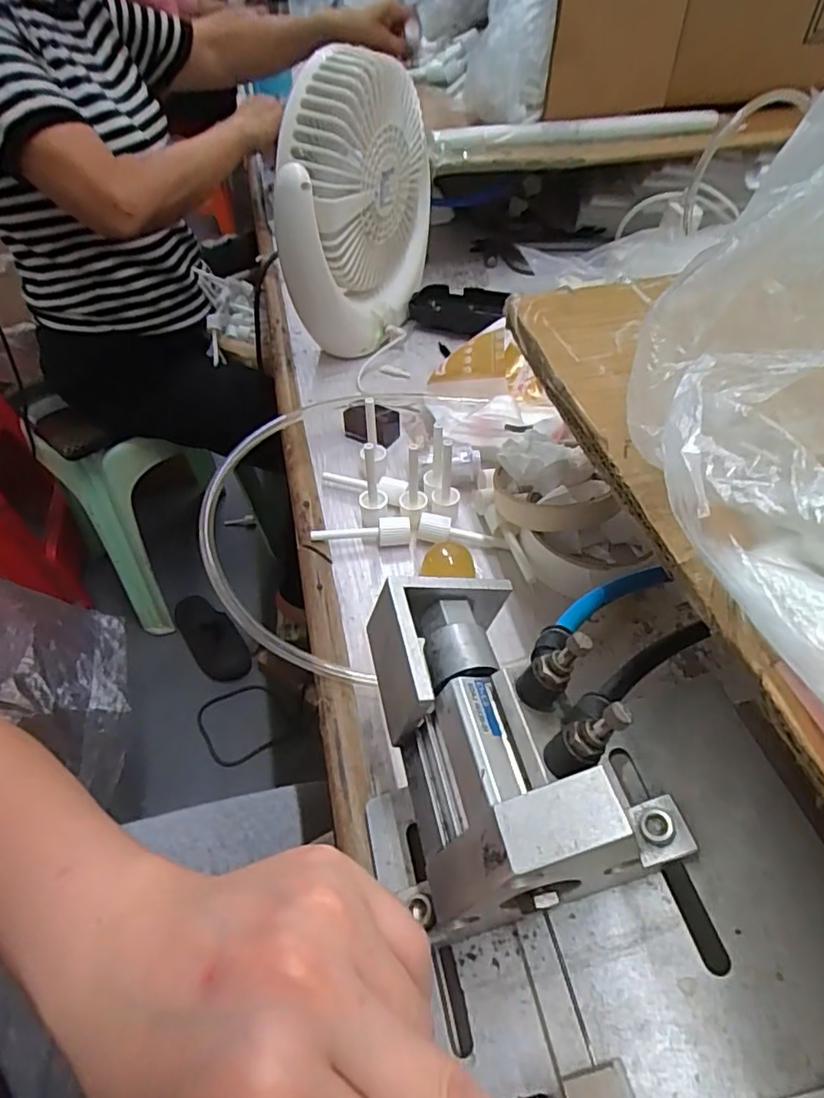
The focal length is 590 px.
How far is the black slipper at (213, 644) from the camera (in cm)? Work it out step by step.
Opposite edges: (184, 598), (239, 680)
True size parallel to the image plane ≈ 19.3 cm
Size in the image = √((239 - 184)² + (680 - 598)²) = 99 px
Depth = focal length × true size / size in the image = 590 × 19.3 / 99 = 115.0 cm
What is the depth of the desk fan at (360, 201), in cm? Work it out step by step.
Opposite edges: (351, 46), (351, 359)
True size parallel to the image plane ≈ 27.5 cm
Size in the image = 359 - 46 = 313 px
Depth = focal length × true size / size in the image = 590 × 27.5 / 313 = 51.8 cm
